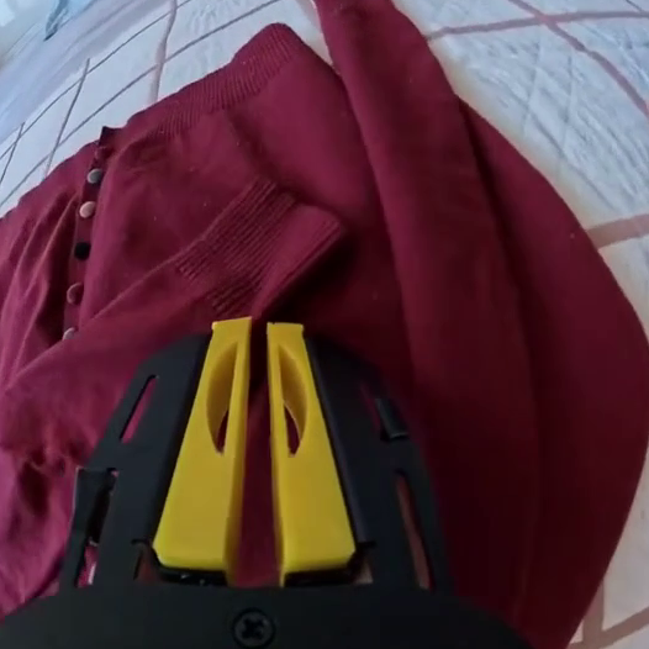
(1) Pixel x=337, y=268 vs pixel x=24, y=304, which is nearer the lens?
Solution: Pixel x=337, y=268.
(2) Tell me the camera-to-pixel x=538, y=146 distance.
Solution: Roughly 7.8 inches.
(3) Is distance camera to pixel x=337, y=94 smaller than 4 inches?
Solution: No.
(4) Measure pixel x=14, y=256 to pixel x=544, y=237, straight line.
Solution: Roughly 20.2 inches.
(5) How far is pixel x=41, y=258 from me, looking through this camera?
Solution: Roughly 10.7 inches.
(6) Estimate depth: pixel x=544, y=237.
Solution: Roughly 6.3 inches.
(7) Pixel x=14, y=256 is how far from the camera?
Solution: Roughly 12.2 inches.
